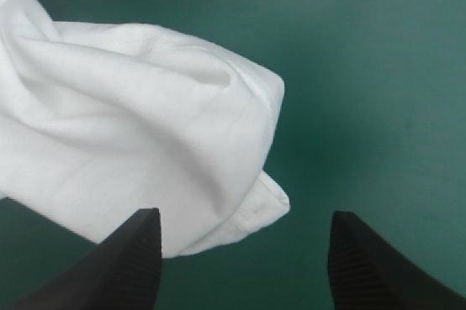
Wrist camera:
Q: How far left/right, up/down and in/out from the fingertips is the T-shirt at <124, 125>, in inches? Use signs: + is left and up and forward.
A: (1.8, 0.7, 1.9)
